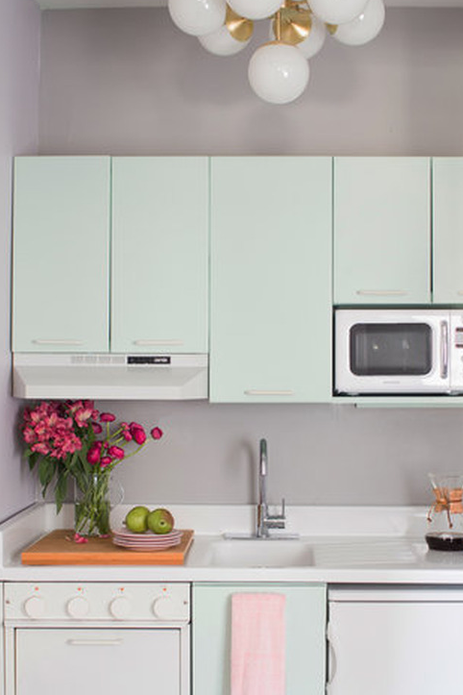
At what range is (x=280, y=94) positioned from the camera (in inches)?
106

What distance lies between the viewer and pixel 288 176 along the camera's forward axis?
3061 mm

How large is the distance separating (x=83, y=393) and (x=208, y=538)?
0.69 metres

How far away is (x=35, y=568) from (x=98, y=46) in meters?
1.86

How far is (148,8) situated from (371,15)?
1.03 metres

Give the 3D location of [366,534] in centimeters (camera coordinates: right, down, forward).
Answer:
(48, 67, 332)

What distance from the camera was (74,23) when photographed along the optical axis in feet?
11.4

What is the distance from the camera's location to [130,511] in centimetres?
312

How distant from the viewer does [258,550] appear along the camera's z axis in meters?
3.24

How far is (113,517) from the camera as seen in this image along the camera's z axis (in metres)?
3.37

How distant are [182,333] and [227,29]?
36.0 inches

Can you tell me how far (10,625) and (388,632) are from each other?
3.68ft

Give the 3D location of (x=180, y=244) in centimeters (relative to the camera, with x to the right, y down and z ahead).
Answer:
(-16, -33, 306)

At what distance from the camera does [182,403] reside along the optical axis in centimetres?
339

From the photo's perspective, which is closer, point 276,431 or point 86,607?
point 86,607

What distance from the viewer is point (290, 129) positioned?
3.42m

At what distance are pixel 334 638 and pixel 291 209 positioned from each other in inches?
52.9

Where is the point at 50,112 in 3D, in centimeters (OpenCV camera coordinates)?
(-64, -83, 345)

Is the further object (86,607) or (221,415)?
(221,415)

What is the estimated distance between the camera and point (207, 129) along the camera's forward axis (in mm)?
3428
